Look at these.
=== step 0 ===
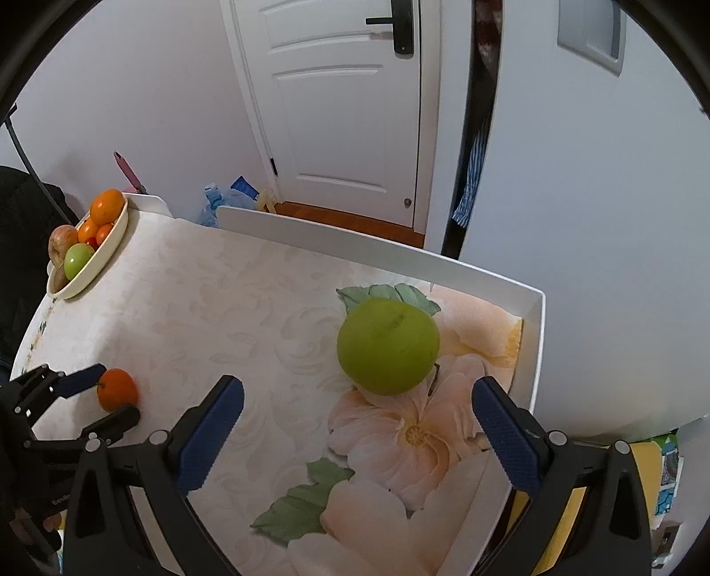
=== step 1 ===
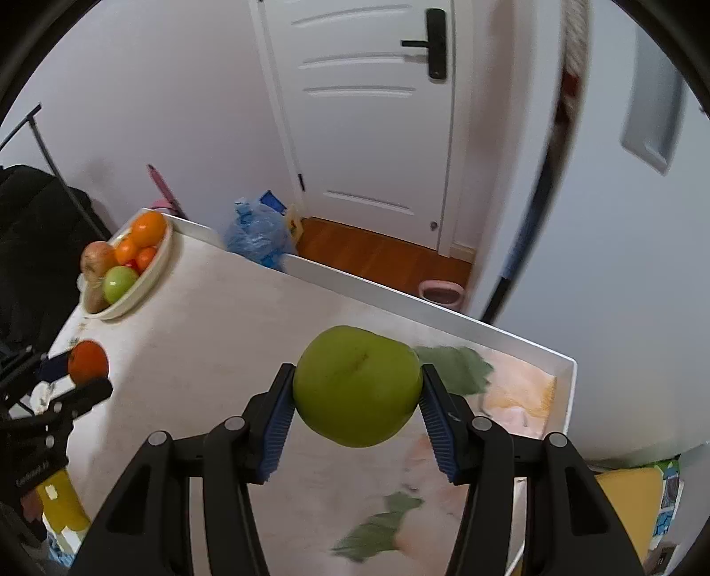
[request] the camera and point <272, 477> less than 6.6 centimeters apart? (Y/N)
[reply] N
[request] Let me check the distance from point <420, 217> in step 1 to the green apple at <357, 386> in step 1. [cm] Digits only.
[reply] 118.8
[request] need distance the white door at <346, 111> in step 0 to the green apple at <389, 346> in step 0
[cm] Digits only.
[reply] 106.4
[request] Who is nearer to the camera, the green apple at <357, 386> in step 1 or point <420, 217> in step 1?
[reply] green apple at <357, 386> in step 1
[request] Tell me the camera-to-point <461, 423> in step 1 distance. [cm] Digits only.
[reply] 7.6
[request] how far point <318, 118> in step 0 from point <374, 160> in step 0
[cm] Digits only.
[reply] 30.1
